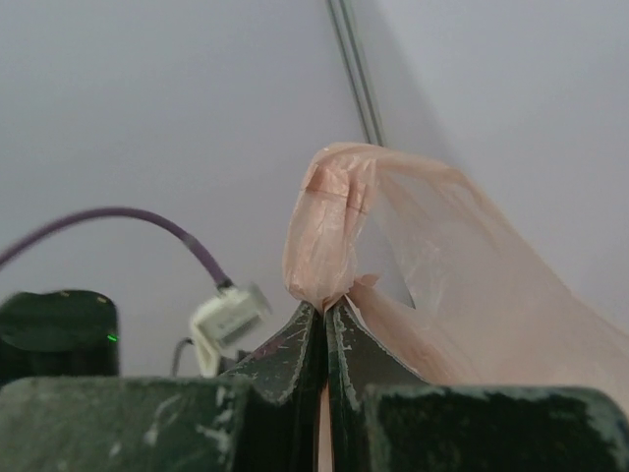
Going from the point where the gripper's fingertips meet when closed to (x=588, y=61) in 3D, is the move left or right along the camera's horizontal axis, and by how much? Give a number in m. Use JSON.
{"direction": "right", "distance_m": 0.308}

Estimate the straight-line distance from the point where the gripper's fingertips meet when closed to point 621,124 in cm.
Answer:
49.4

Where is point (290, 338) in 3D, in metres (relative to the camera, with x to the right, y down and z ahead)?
(-0.005, 0.024, 0.098)

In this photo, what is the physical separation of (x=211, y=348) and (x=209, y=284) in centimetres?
51.3

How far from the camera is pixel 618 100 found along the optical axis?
1.498ft

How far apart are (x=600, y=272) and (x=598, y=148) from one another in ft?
0.60

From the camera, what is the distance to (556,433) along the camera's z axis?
0.098ft

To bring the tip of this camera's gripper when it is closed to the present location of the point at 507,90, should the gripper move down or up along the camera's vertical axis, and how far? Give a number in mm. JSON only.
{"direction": "up", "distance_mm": 222}

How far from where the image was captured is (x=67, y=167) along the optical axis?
62.6 cm

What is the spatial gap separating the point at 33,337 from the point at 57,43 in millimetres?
519

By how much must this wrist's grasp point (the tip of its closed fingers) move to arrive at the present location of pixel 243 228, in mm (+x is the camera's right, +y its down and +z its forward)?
(-131, -35, 625)

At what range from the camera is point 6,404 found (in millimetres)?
34

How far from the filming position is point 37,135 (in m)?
0.60

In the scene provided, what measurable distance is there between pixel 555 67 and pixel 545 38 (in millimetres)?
36

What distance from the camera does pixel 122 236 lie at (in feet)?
2.24

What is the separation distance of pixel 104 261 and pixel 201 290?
0.16 m

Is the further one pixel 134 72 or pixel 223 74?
pixel 223 74

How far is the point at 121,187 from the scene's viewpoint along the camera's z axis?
0.67 m

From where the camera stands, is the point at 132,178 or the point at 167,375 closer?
the point at 132,178

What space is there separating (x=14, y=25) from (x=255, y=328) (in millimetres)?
554

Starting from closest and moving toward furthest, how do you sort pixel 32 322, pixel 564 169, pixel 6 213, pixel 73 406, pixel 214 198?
pixel 73 406
pixel 32 322
pixel 564 169
pixel 6 213
pixel 214 198

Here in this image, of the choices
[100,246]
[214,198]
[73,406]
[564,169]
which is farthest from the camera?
[214,198]

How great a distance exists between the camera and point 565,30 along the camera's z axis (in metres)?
0.47

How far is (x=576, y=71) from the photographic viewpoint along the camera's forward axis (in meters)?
0.48

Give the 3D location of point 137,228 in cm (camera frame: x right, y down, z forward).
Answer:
(-28.1, -1.2, 68.9)

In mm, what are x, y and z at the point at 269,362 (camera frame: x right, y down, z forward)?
(-9, 25, 85)

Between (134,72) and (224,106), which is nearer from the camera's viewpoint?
(134,72)
